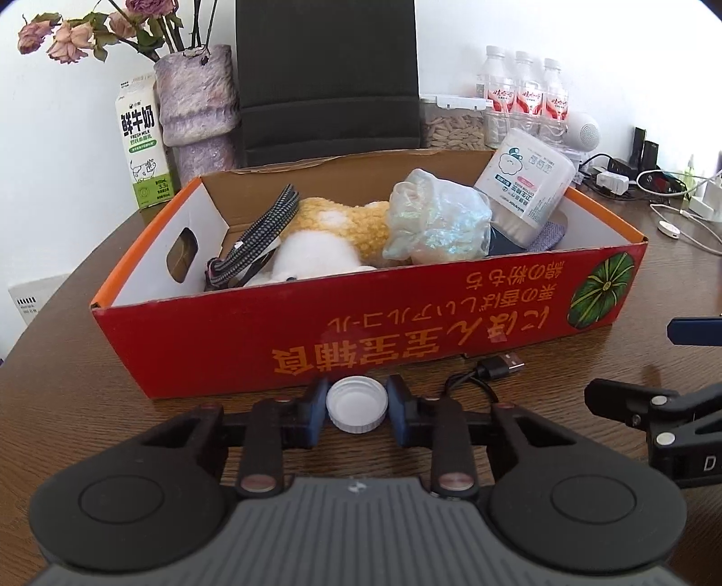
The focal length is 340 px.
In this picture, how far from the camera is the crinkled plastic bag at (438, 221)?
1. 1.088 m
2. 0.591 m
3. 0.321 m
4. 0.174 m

4. 0.174 m

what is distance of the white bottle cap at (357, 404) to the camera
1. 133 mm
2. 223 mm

1. 133 mm

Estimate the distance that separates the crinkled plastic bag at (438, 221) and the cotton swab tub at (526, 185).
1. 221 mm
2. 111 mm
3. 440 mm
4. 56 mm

2. 111 mm

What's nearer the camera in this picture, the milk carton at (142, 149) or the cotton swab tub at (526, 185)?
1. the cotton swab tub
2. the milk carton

1. the cotton swab tub

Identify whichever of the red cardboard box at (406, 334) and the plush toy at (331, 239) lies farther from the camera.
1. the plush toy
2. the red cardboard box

1. the plush toy

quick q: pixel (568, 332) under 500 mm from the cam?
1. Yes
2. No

1. Yes

